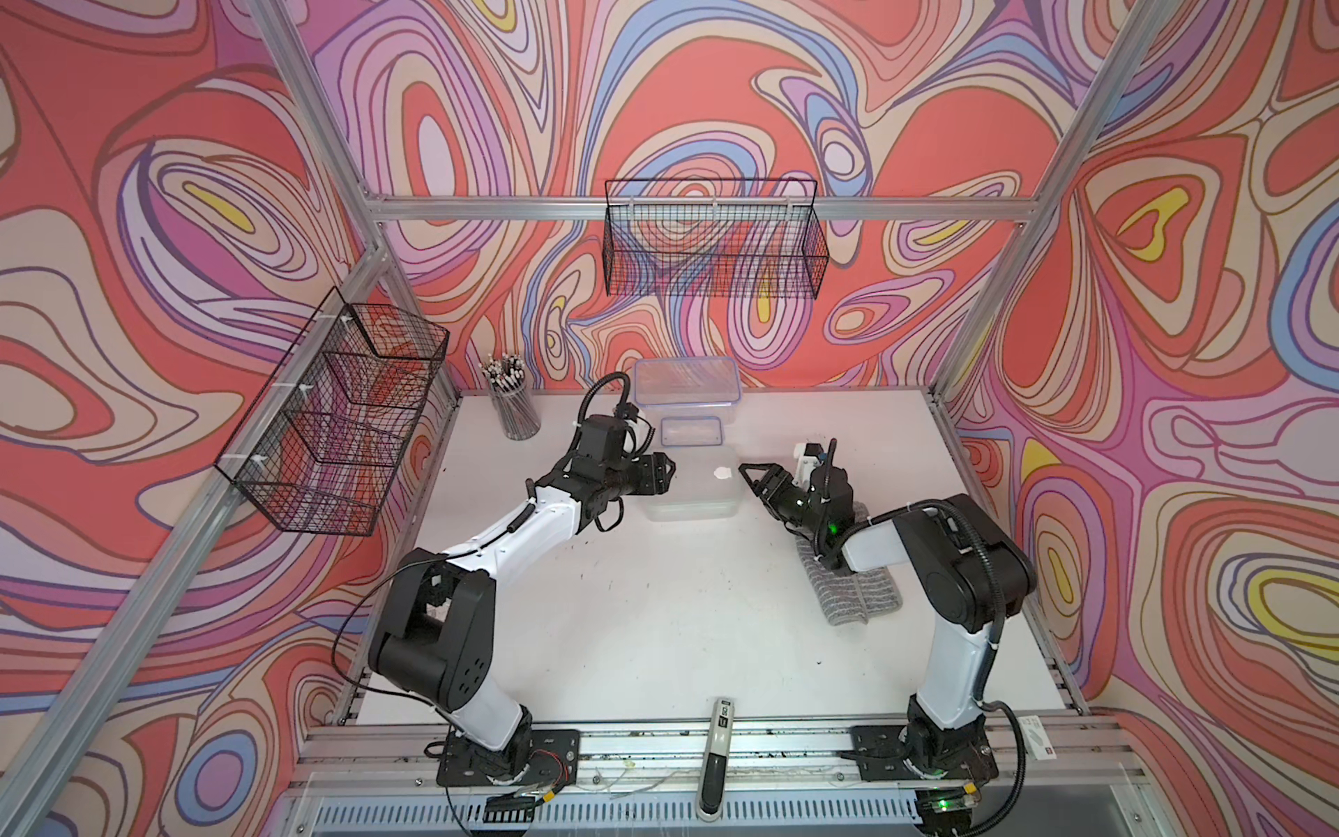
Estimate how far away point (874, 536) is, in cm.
67.6
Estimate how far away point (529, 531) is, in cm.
55.3
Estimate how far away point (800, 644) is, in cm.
86.3
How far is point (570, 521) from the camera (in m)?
0.619
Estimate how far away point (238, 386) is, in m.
0.654
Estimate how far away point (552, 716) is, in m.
0.845
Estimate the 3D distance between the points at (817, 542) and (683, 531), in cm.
28.3
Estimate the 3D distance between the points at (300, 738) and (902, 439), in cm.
120.7
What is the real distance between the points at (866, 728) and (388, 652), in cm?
67.6
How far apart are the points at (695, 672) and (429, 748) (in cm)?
40.4
